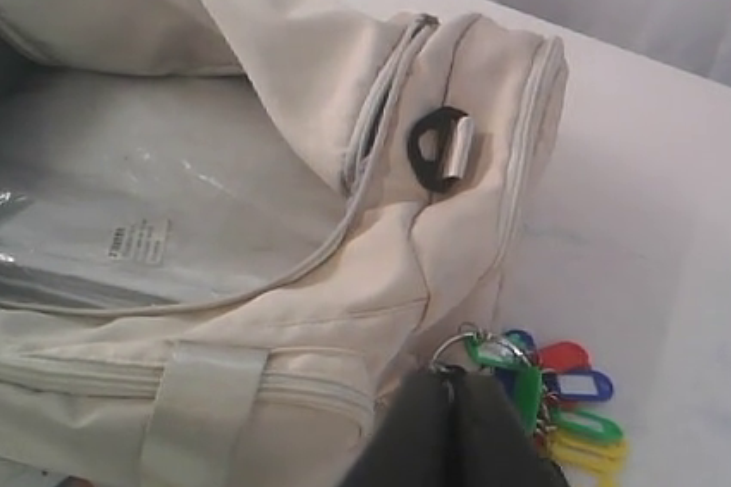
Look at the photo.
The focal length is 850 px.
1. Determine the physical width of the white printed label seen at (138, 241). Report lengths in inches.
1.2 inches
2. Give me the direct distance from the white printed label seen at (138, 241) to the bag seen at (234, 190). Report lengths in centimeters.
6.8 centimeters
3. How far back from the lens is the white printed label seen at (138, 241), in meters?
0.476 meters
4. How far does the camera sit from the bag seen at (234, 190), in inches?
20.5 inches
